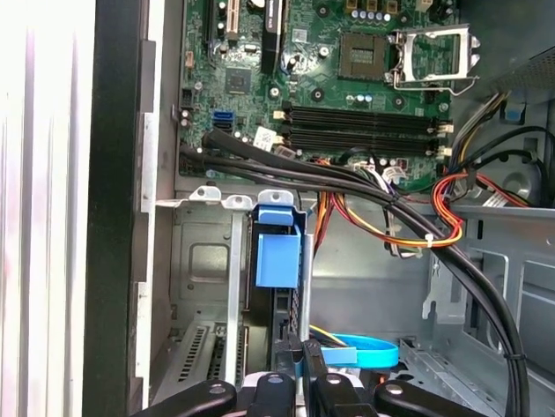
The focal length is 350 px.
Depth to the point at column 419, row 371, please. about 11.2 inches
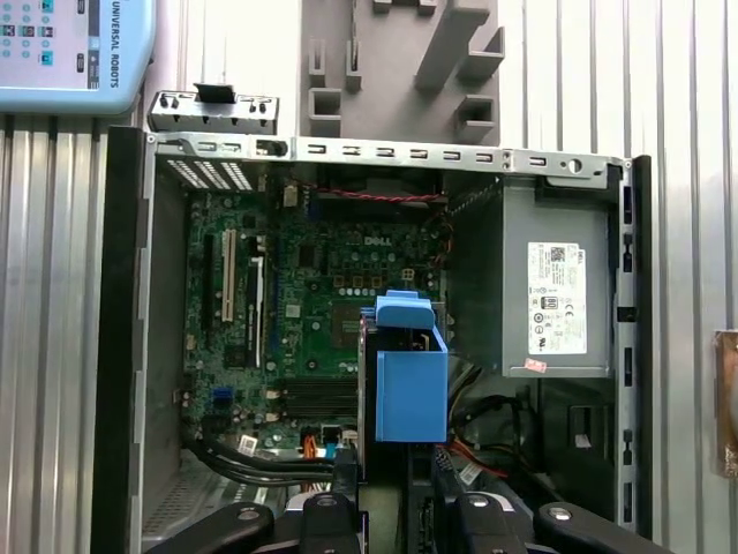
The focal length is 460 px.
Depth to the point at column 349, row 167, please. about 11.7 inches
